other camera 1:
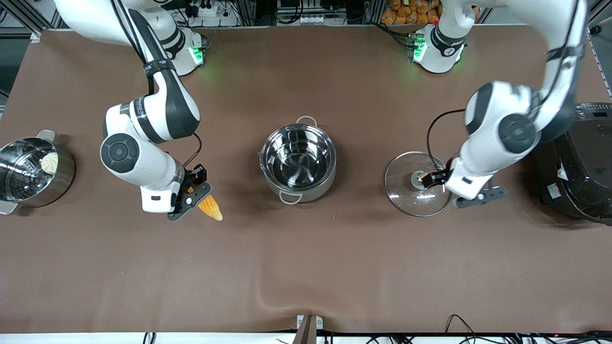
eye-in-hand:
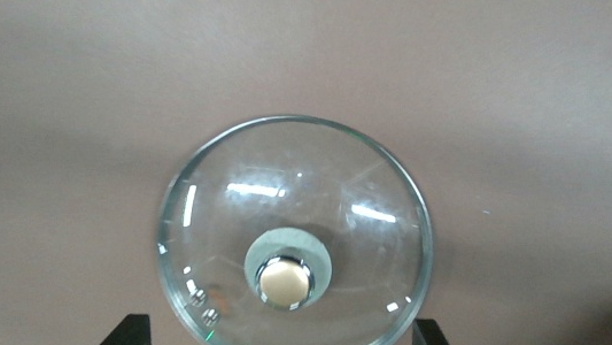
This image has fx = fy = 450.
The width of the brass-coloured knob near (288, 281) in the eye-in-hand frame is 3.9 centimeters.
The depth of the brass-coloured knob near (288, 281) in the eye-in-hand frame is 33.8 centimeters.
